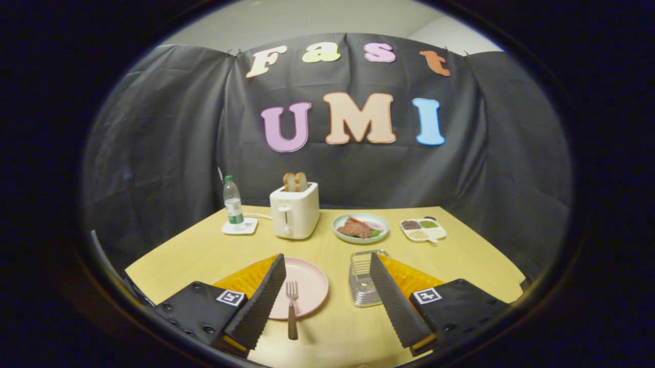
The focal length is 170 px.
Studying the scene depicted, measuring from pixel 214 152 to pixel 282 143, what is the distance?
484 mm

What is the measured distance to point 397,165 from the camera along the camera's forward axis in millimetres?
793

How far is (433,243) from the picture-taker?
1.525 feet

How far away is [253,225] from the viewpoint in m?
0.618

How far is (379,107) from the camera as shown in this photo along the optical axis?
28.63 inches

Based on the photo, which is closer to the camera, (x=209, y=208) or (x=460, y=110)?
(x=460, y=110)

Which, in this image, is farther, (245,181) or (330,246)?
(245,181)

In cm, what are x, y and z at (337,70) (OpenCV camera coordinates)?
(3.4, -76.4, 69.1)

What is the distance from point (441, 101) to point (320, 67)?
2.360ft

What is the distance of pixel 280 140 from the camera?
2.748ft

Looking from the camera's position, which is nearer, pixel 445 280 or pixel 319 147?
pixel 445 280

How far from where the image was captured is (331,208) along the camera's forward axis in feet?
2.953

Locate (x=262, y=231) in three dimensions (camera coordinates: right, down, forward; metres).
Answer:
(-0.265, 0.182, 0.591)

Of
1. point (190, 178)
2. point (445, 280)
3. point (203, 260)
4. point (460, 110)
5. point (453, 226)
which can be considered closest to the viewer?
point (445, 280)

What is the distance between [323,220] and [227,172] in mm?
699

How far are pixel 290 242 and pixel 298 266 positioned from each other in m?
0.160

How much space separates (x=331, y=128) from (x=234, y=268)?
0.793 m

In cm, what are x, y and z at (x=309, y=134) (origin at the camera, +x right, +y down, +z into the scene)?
(-11.3, -33.0, 81.2)

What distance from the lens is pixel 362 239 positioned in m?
0.484

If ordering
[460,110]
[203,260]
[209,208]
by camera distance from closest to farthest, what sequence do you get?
[203,260] < [460,110] < [209,208]

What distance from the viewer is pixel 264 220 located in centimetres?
70.0

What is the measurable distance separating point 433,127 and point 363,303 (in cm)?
92.0

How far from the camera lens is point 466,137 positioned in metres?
0.650
